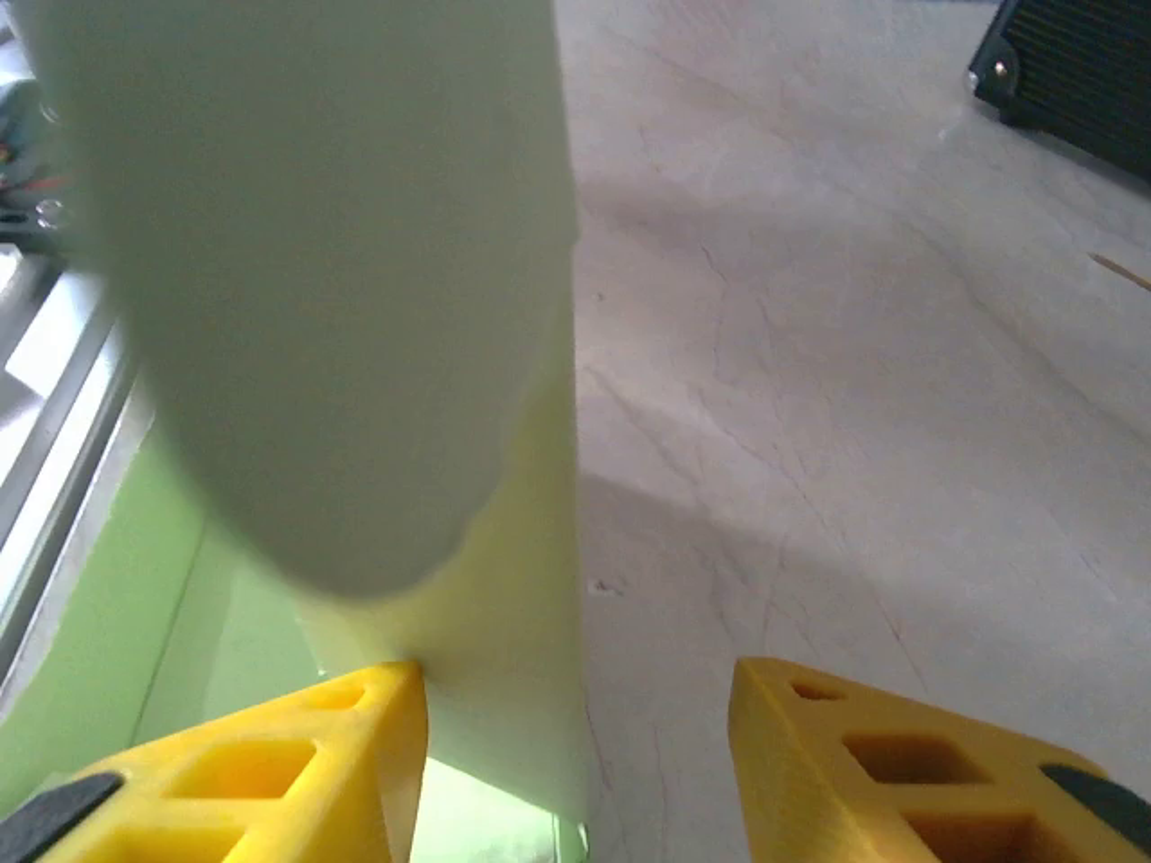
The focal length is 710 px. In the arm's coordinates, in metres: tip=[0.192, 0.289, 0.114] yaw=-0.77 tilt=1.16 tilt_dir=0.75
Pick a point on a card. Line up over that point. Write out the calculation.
Card: at (486, 594)
Going straight down, the gripper lands at: (526, 850)
Gap right in the picture ≈ -0.014 m
Gap up in the picture ≈ 0.014 m
Picture right, in the arm's axes = (cos(yaw), sin(yaw)) = (cos(-0.77), sin(-0.77)) = (0.718, -0.696)
Picture up, in the arm's axes = (-sin(yaw), cos(yaw)) = (0.696, 0.718)
Move = gap right · picture right + gap up · picture up = -0.014 · (0.718, -0.696) + 0.014 · (0.696, 0.718) = (0.000, 0.020) m
Goal = tip + move = (0.192, 0.289) + (0.000, 0.020) = (0.192, 0.309) m
Distance to move = √(0.000² + 0.020²) = 0.02000 m
Lined up before the move (within 0.02 m)? 0.02000 ≥ 0.02, so no
